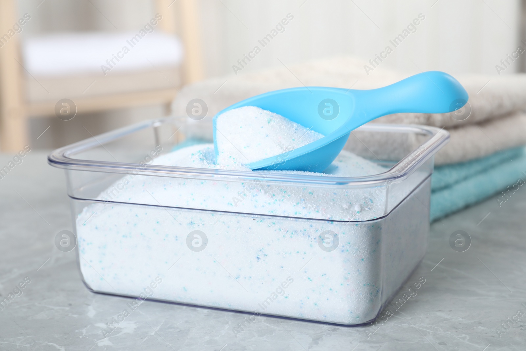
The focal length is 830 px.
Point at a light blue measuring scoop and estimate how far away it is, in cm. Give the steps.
Position in the image: (347, 112)
Edge pixels: (215, 146), (461, 85)
Size in the image = sqrt((461 - 215)^2 + (146 - 85)^2) = 253 px
Physical size: about 17.6 cm
Distance from the camera = focal length * physical size / size in the image = 830 * 17.6 / 253 = 57.7 cm
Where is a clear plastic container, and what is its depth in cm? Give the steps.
Position in the image: (244, 231)
Edge pixels: (73, 215), (427, 235)
Size in the image = sqrt((427 - 73)^2 + (235 - 215)^2) = 355 px
Physical size: about 24.0 cm
Distance from the camera = focal length * physical size / size in the image = 830 * 24.0 / 355 = 56.1 cm
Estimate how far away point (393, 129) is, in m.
0.678
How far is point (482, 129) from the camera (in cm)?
78.9
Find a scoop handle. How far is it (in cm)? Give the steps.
Position in the image: (412, 97)
Edge pixels: (356, 105), (464, 89)
Size in the image = sqrt((464 - 356)^2 + (105 - 89)^2) = 109 px
Physical size: about 7.4 cm
Distance from the camera = focal length * physical size / size in the image = 830 * 7.4 / 109 = 56.3 cm
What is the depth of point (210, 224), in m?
0.556
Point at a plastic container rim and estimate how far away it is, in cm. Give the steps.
Position in the image: (173, 170)
Edge pixels: (47, 158), (448, 139)
Size in the image = sqrt((448 - 47)^2 + (158 - 139)^2) = 401 px
Physical size: about 27.4 cm
Distance from the camera = focal length * physical size / size in the image = 830 * 27.4 / 401 = 56.7 cm
